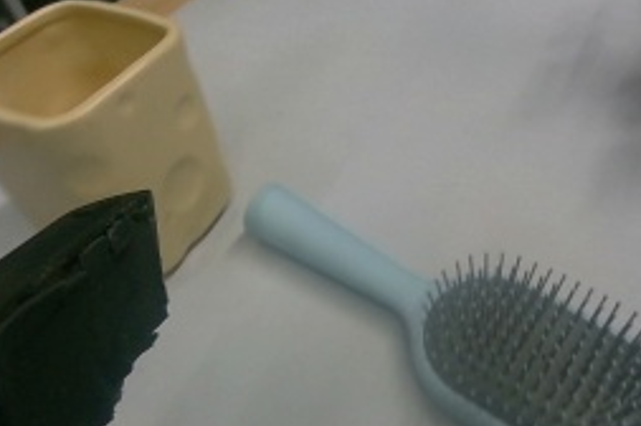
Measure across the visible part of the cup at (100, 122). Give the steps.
Actual span ≈ 13.2 cm
Opposite edges: (19, 20), (197, 242)
Span in the image = √((197 − 19)² + (242 − 20)²) = 285 px
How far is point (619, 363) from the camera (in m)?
0.216
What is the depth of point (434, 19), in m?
0.442
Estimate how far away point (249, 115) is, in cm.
37.3
